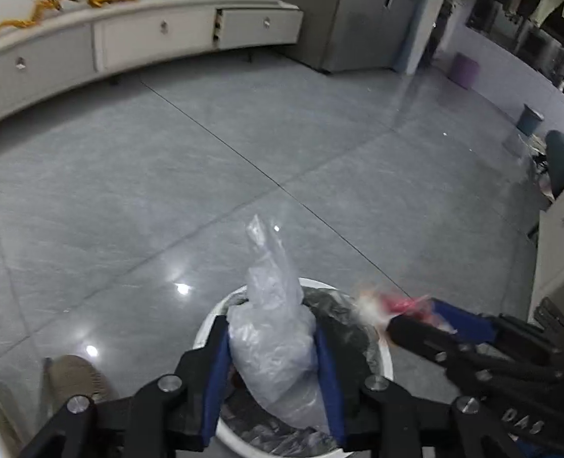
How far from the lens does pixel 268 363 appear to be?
0.327ft

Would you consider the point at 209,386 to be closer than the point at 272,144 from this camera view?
Yes

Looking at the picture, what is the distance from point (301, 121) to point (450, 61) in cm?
287.8

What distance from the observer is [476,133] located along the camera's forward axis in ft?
5.954

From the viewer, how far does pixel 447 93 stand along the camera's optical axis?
2.317 metres

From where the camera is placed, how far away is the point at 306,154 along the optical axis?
3.520ft

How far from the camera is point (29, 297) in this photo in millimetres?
523

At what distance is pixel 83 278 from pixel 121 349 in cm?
20.1

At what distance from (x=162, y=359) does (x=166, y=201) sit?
0.432 metres

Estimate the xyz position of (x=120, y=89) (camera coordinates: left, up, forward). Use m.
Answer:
(0.723, 0.640, 1.162)

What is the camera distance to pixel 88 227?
2.247 feet

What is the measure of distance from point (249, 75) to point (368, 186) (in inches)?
35.62

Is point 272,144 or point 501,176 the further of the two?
point 501,176

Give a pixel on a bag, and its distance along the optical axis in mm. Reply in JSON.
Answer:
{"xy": [273, 333], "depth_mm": 105}

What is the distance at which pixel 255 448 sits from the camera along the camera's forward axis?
0.262 meters

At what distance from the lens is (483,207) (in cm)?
116.1

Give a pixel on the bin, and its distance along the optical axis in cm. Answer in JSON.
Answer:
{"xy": [371, 348], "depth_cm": 35.6}

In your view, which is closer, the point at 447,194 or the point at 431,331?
the point at 431,331

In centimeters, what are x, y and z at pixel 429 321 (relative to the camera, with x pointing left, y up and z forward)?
(-10.2, -6.3, 18.9)
